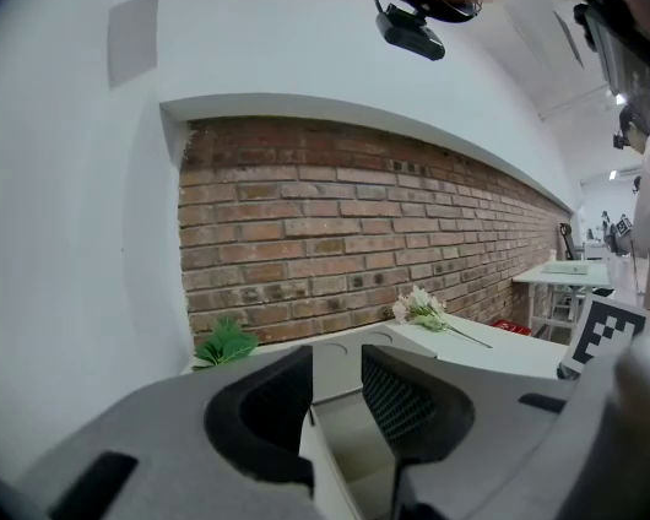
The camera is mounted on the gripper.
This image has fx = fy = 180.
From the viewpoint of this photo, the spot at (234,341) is 15 in away.
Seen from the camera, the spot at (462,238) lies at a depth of 29 in.
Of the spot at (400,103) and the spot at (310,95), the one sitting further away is the spot at (400,103).
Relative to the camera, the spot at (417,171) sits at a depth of 26 in.
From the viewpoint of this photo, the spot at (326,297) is 22 in away.
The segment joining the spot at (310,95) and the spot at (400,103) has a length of 12 in.
